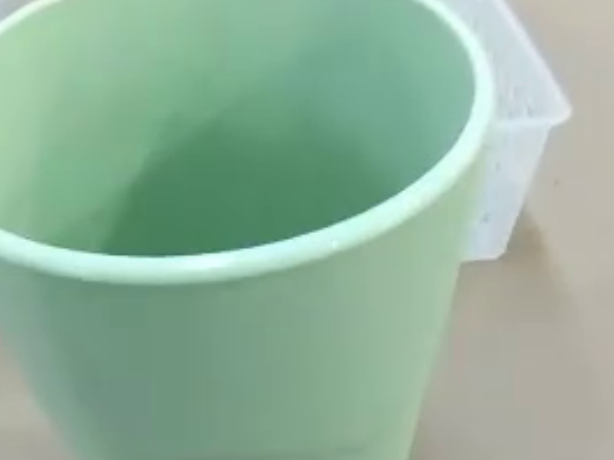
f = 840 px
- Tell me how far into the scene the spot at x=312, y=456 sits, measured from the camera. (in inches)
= 4.9
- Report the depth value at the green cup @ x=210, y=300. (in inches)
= 3.7
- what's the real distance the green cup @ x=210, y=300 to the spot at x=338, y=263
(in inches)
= 0.6
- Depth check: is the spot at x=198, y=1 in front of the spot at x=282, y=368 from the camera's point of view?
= no
